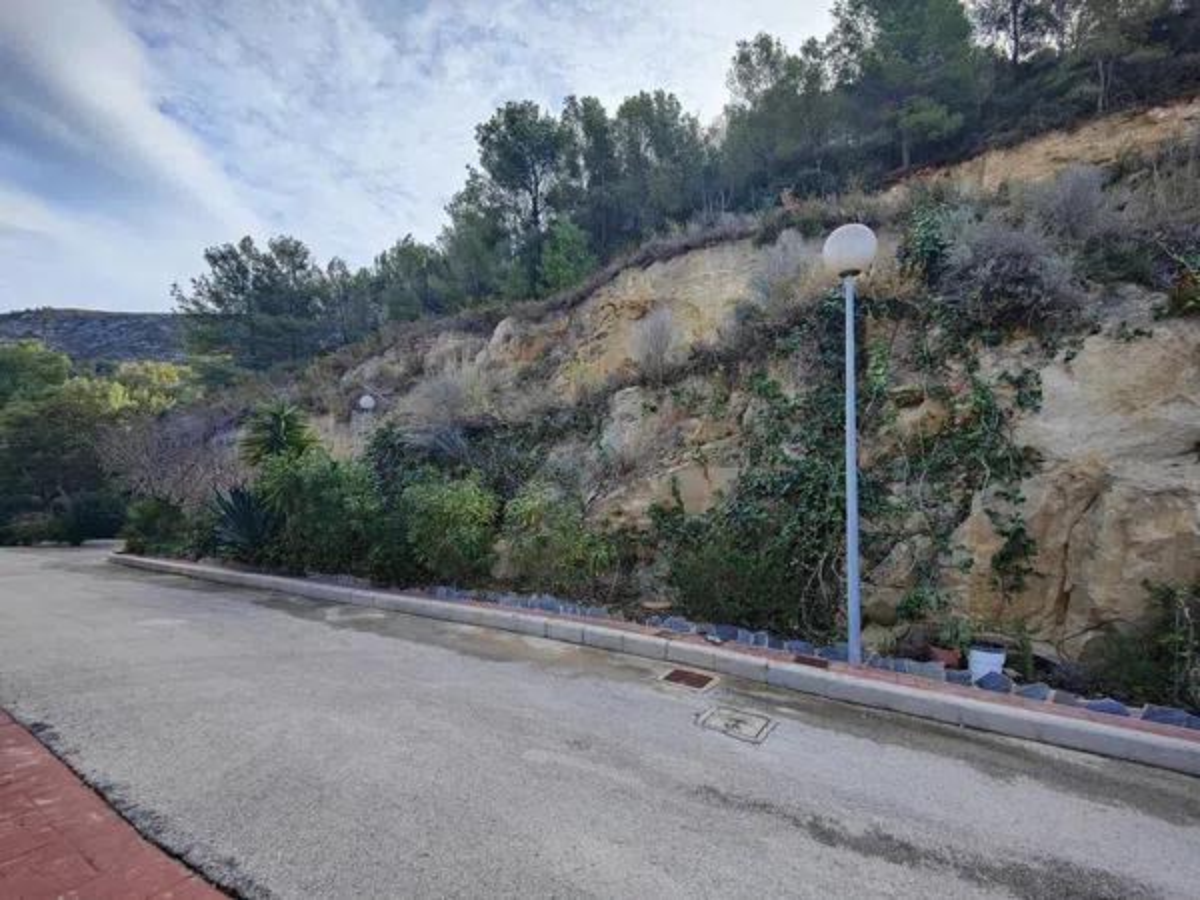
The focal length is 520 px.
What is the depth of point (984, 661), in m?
4.113
